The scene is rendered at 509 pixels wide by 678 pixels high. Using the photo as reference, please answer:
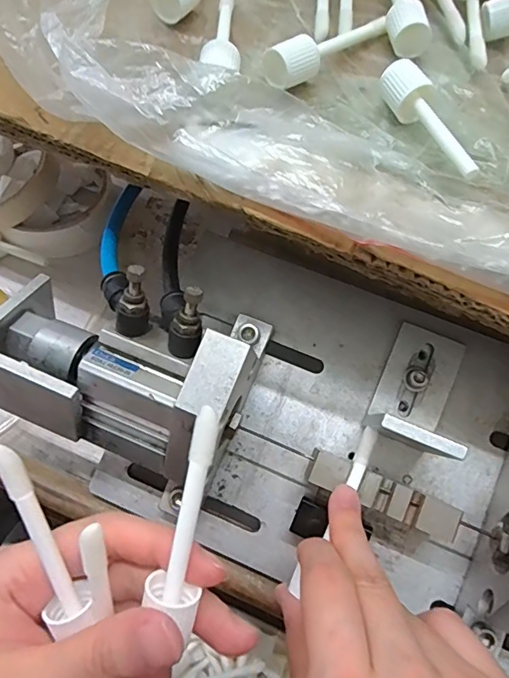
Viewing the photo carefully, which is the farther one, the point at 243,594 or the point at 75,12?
the point at 243,594

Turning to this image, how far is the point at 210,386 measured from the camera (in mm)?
205

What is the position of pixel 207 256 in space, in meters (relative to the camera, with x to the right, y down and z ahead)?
(-0.027, -0.048, 0.285)

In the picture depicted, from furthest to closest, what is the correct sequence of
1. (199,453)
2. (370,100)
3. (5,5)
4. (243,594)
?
(243,594), (370,100), (5,5), (199,453)

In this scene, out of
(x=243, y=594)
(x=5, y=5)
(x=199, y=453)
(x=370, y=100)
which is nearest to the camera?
(x=199, y=453)

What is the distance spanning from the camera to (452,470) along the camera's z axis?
256 millimetres

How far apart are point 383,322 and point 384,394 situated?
4.0 centimetres

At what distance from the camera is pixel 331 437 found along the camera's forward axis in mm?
264

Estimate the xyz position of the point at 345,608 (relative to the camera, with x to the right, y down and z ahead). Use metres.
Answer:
(0.030, 0.089, 0.163)

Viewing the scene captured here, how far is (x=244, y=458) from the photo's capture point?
0.873 ft

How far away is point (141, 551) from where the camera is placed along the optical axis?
17.0 centimetres

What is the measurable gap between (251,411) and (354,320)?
0.247 ft

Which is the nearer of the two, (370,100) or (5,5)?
(5,5)

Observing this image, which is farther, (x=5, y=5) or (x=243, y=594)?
(x=243, y=594)

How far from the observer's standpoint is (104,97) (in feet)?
0.617

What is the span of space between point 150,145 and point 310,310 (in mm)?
123

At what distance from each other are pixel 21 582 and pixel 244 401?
0.135m

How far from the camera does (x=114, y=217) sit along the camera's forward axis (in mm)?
263

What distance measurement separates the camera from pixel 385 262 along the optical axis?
0.192 m

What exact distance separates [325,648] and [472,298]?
0.131m

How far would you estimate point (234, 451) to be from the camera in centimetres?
26.7

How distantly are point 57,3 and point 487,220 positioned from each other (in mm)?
185

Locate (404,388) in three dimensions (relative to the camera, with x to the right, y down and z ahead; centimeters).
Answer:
(7.9, 2.6, 26.1)
